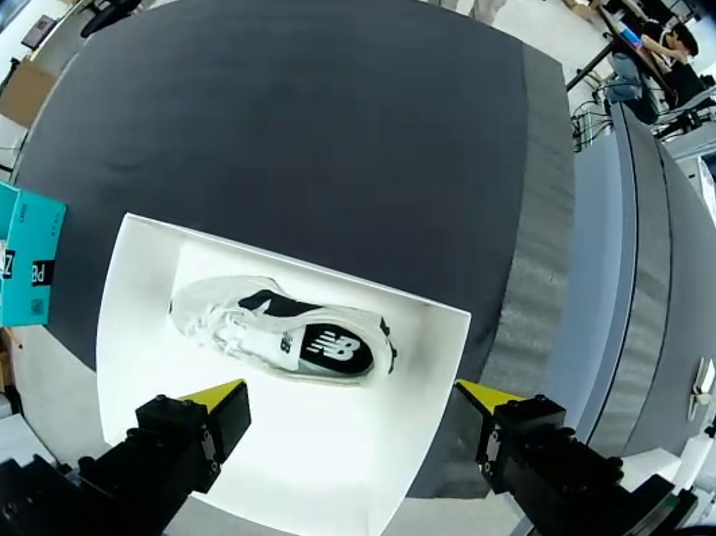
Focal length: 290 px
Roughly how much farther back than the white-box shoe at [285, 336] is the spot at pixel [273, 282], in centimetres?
About 9.1 cm.

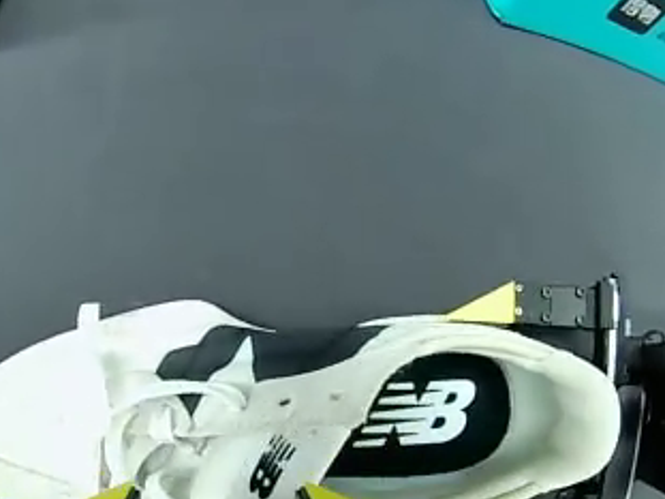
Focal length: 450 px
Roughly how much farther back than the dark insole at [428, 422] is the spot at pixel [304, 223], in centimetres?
About 5.3 cm.

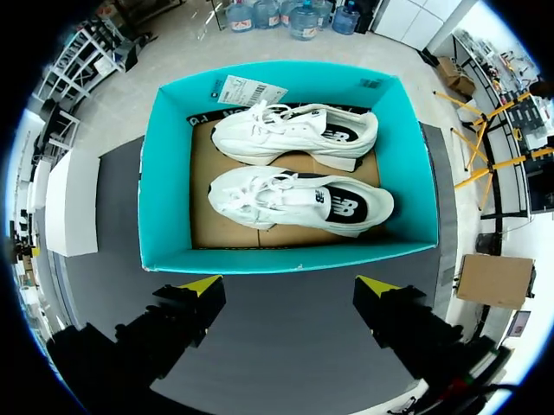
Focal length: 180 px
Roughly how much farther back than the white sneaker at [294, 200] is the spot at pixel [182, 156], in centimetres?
About 4.4 cm.

